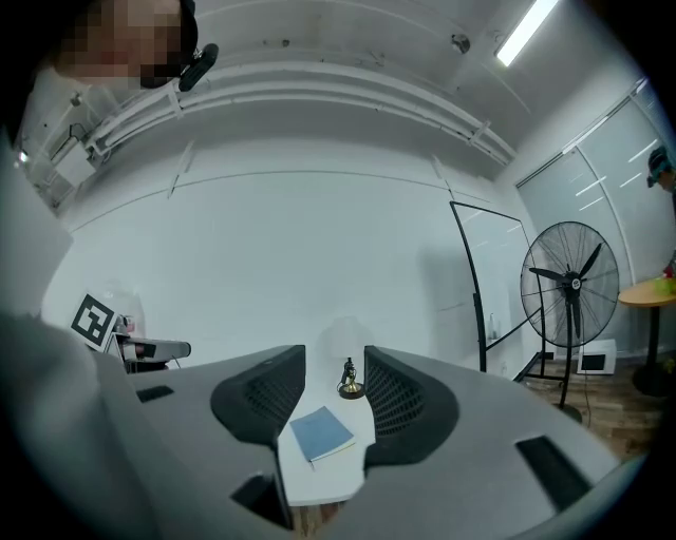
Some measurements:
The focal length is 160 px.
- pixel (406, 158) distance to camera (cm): 140
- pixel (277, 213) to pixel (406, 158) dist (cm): 142
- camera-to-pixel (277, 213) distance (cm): 97
